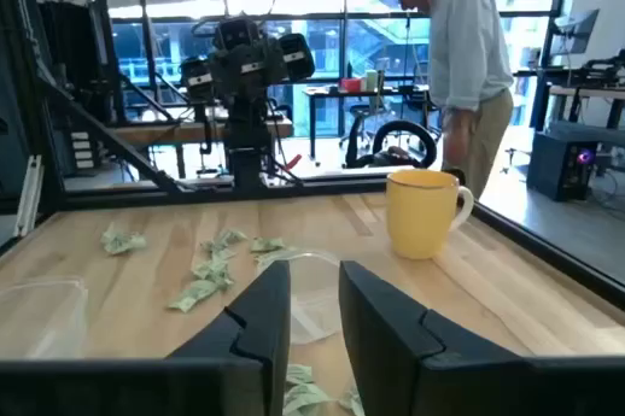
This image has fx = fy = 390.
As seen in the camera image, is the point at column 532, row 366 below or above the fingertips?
Below.
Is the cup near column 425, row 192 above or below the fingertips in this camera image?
Above.
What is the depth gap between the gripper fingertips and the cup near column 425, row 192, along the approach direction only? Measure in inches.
13.6 inches.
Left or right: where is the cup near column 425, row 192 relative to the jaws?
Right.
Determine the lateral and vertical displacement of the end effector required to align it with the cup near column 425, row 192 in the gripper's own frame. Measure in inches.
Right 6.1 inches / down 3.2 inches.
